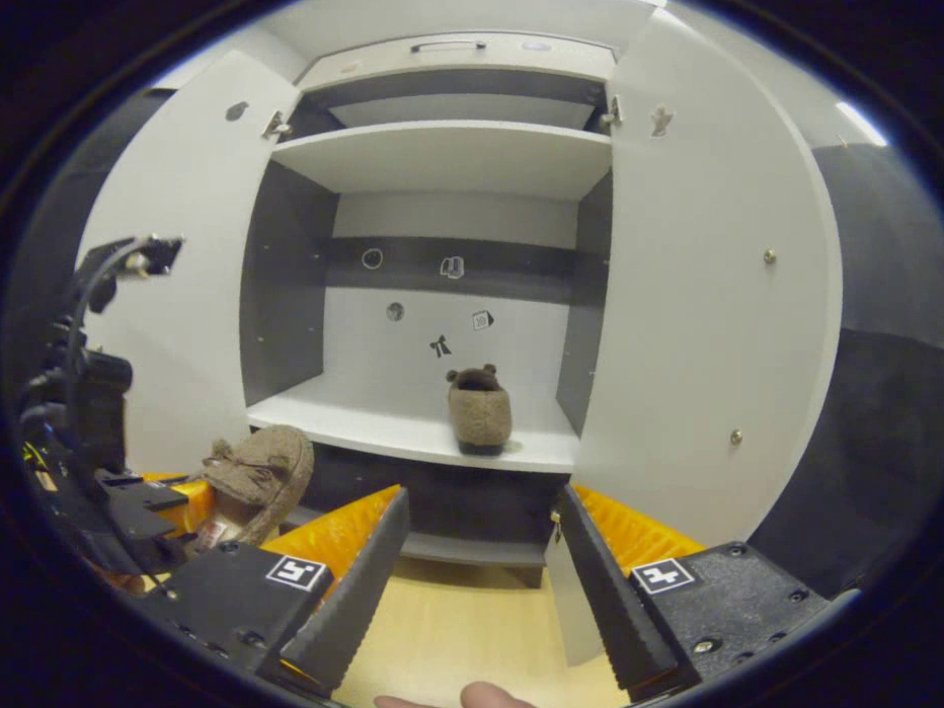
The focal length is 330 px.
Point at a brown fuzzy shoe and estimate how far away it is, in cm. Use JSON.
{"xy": [476, 395], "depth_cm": 36.2}
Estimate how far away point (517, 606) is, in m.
0.40
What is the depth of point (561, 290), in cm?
59.7
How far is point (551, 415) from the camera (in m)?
0.54
